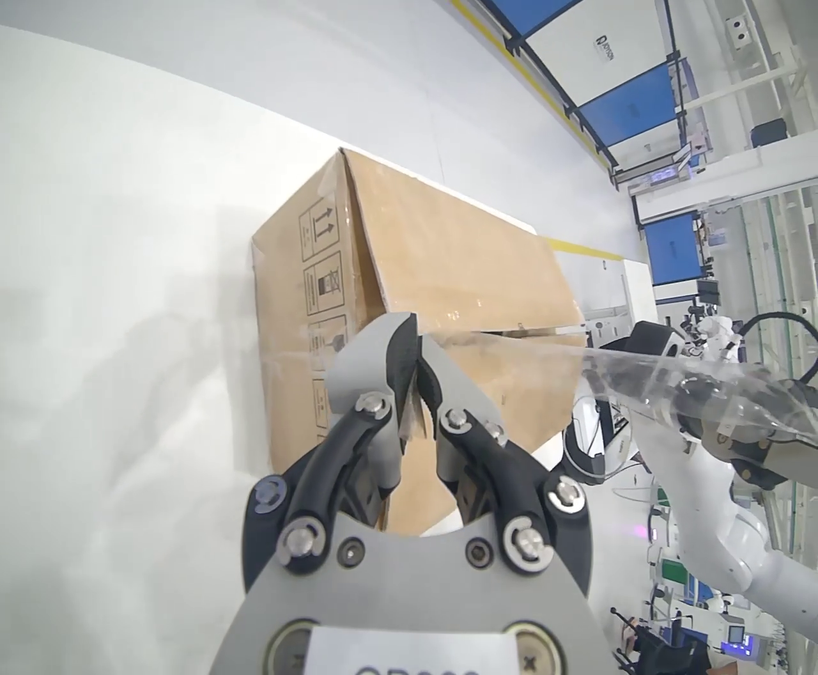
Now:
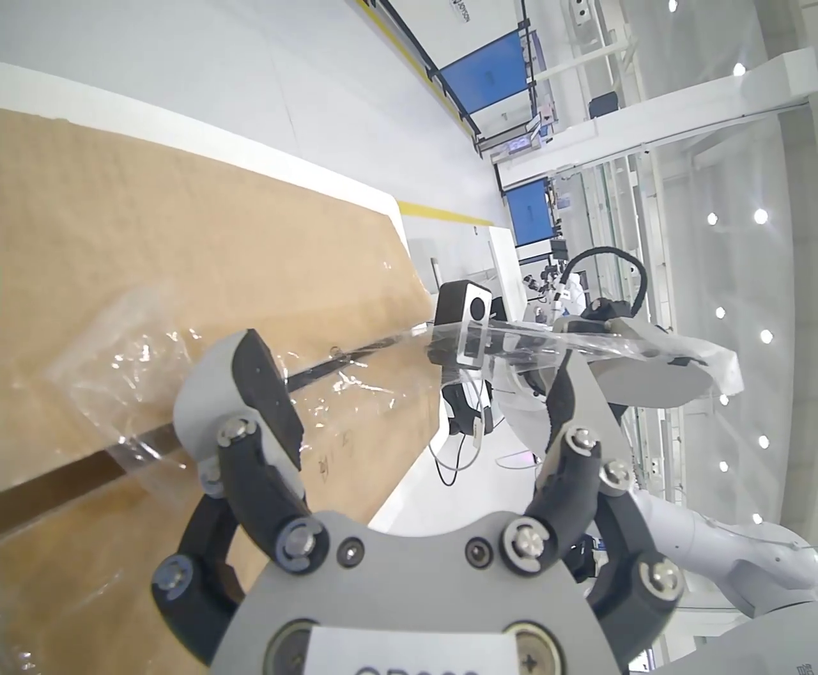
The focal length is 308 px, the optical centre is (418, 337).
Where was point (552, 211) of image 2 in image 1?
[702, 248]
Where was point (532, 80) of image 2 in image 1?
[681, 110]
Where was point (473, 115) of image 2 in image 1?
[611, 147]
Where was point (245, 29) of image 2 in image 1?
[412, 91]
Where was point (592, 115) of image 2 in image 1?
[754, 143]
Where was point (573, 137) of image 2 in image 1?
[731, 167]
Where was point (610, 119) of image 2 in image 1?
[778, 148]
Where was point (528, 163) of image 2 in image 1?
[673, 195]
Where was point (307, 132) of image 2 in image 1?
[452, 173]
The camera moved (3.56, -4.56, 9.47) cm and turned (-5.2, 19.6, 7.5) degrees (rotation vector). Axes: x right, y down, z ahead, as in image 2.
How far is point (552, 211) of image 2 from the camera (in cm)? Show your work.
In image 1: (702, 248)
Lens distortion: too large to triangulate
Depth by eye ≈ 691.8 cm
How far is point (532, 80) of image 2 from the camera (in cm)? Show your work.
In image 1: (681, 110)
Lens distortion: too large to triangulate
Depth by eye ≈ 379.6 cm
